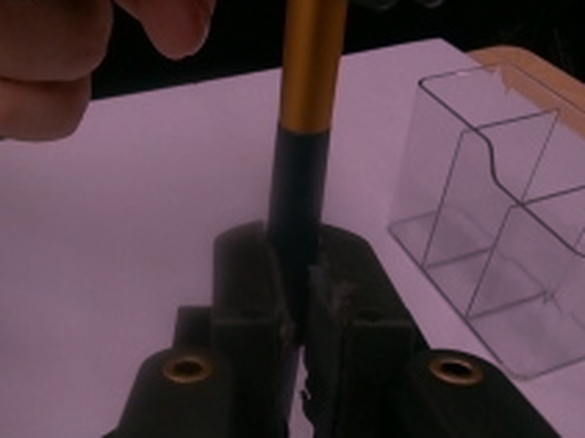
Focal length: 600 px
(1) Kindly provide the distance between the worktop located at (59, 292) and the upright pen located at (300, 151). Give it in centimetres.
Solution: 28.4 cm.
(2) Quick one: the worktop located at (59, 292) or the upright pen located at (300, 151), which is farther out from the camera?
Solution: The worktop.
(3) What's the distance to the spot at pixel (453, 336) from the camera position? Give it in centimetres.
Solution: 32.8 cm.
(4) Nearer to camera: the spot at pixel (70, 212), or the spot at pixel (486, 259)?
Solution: The spot at pixel (486, 259).
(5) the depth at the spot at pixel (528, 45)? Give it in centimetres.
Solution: 161.1 cm.
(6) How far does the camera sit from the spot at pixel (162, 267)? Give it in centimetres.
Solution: 35.2 cm.
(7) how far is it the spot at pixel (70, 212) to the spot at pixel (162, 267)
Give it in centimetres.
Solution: 8.3 cm.
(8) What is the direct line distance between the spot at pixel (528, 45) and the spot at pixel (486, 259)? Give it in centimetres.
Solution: 146.7 cm.
